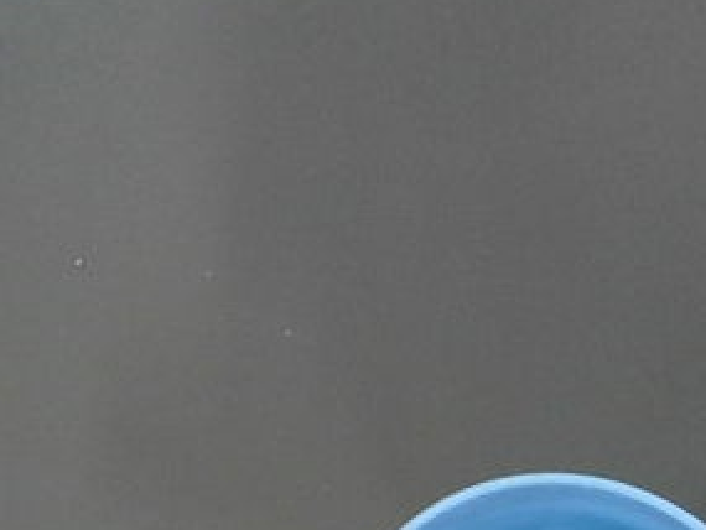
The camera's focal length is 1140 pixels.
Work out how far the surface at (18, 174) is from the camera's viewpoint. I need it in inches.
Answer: About 13 in from the camera.
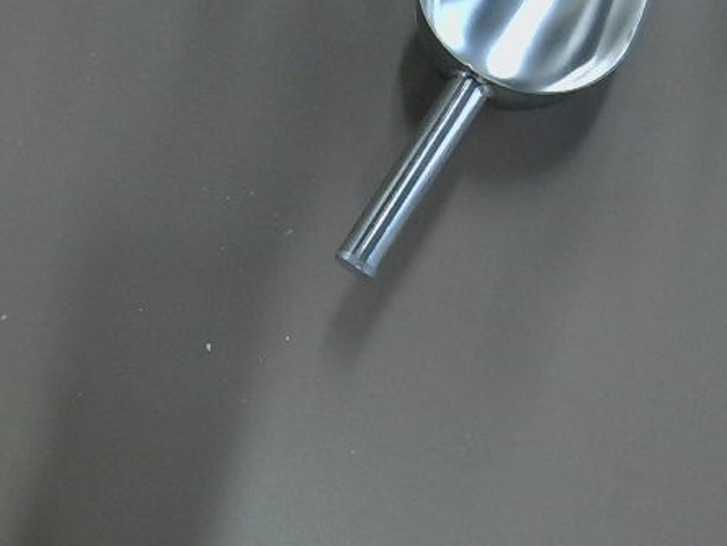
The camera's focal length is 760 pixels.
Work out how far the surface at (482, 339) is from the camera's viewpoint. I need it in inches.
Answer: About 14 in from the camera.
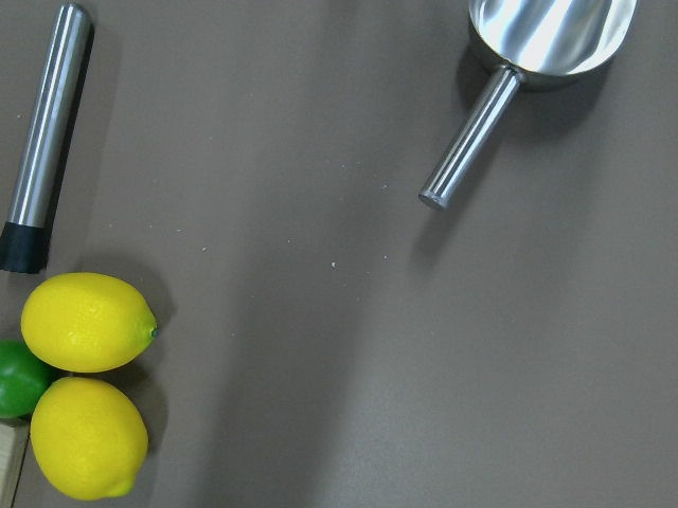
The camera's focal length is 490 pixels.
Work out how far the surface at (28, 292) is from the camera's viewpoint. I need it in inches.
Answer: About 15 in from the camera.
